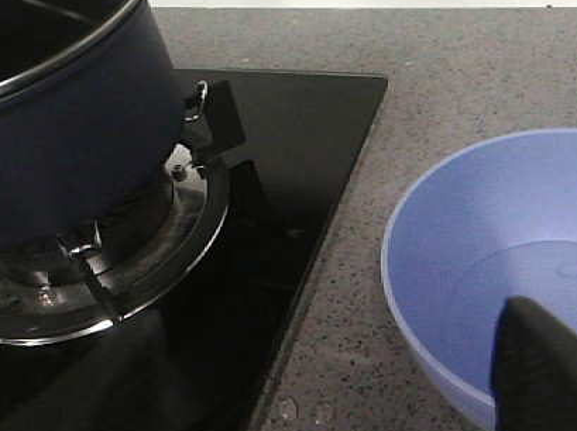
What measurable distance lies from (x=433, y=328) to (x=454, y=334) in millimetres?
13

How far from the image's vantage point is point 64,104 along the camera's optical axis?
0.980 feet

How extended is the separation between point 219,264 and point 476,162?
152mm

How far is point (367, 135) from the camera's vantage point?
0.448 meters

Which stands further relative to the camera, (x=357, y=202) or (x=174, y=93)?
(x=357, y=202)

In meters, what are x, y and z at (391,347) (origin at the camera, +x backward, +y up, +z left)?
(-0.333, -0.063, -0.049)

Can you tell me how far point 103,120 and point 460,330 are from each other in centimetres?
18.8

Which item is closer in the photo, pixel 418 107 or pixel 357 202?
pixel 357 202

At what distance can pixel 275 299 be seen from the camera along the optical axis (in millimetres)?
361

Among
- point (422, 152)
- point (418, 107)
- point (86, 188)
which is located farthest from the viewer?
point (418, 107)

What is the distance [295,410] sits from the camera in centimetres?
32.1

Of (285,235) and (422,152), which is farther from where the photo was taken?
(422,152)

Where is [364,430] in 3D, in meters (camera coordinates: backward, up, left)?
(-0.307, -0.093, -0.033)

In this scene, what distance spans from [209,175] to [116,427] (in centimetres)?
34.0

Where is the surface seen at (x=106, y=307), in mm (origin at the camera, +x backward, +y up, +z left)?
(-359, -46, 91)

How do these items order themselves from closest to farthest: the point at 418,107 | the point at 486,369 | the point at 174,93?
the point at 486,369, the point at 174,93, the point at 418,107

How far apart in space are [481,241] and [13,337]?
0.244 metres

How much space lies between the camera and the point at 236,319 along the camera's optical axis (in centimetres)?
35.7

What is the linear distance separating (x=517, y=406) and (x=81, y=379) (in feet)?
0.203

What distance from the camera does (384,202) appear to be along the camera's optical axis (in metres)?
0.402

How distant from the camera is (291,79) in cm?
50.0

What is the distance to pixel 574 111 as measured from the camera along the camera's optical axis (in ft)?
1.383

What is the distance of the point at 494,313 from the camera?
0.322 meters
